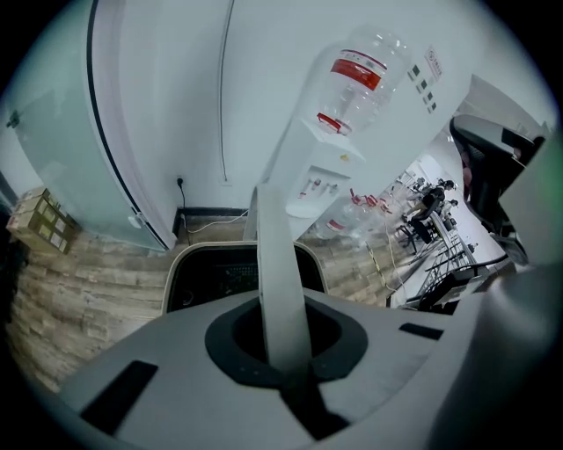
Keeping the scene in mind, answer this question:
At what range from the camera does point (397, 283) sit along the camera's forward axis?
4.386 feet

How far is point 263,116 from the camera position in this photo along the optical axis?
497mm

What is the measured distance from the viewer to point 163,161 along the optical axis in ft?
1.651

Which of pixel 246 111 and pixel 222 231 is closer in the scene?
pixel 246 111

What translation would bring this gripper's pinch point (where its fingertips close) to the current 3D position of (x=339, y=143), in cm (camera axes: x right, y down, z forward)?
(20.1, -34.2, 30.5)

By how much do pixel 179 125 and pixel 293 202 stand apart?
644 millimetres

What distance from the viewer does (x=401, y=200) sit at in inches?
125.96

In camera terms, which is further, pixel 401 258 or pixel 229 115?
pixel 401 258

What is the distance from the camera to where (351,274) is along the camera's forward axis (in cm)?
115.0

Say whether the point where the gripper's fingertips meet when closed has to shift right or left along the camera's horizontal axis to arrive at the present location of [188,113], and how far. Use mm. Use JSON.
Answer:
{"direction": "left", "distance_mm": 390}

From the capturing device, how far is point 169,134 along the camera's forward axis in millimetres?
419

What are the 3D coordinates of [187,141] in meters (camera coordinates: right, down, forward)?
(-0.433, -0.380, 0.486)

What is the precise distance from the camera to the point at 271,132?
22.49 inches

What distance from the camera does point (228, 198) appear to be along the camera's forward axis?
0.854 meters

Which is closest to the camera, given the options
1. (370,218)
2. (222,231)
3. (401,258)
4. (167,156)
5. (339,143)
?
(339,143)

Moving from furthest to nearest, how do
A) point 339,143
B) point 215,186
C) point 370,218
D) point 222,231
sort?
point 370,218 > point 222,231 > point 215,186 > point 339,143

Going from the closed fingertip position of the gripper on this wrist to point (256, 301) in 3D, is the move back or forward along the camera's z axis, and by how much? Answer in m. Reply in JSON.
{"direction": "back", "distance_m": 0.026}

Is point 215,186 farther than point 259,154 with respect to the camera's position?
Yes

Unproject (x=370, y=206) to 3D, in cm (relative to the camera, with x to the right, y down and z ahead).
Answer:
(85.7, -15.7, 112.6)

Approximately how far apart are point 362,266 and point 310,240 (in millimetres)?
679

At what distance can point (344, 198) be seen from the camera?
3.403 feet

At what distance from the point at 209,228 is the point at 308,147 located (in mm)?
816

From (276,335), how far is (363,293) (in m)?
1.427

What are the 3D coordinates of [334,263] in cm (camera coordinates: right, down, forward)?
(49.9, 37.2, 116.0)

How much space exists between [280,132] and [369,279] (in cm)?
154.2

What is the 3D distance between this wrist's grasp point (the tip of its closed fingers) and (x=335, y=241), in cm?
133.6

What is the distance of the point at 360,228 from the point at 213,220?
1420 millimetres
